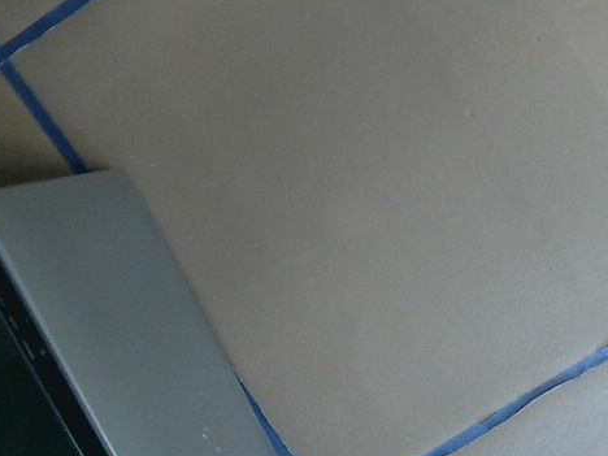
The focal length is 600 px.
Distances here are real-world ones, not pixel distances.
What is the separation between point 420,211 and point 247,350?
0.155m

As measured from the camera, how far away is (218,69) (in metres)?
0.399

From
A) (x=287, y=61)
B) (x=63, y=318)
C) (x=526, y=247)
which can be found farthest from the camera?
(x=526, y=247)

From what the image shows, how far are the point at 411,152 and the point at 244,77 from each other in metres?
0.123

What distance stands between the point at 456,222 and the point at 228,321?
17.3 cm

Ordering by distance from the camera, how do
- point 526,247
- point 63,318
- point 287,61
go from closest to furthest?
point 63,318, point 287,61, point 526,247

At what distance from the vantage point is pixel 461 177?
417mm

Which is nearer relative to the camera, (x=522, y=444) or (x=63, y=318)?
(x=63, y=318)

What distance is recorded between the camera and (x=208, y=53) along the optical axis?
0.397m

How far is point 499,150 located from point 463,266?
0.274ft

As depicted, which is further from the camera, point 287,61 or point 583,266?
point 583,266

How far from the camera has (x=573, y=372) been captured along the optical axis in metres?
0.441

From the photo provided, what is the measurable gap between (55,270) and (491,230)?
29.7 centimetres

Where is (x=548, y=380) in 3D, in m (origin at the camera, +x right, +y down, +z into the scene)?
(0.175, 0.109, 0.442)

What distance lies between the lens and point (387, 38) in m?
0.401

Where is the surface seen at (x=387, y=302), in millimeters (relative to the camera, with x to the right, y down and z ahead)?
(59, 52, 428)

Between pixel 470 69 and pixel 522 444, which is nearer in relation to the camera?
pixel 470 69

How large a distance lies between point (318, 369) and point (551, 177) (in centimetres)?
20.9

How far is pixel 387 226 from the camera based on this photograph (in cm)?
42.0

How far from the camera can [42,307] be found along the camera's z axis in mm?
210

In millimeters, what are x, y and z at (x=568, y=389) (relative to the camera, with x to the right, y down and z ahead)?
(189, 115, 443)

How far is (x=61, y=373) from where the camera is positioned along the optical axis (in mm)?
209

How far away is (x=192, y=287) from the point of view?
42.0 cm
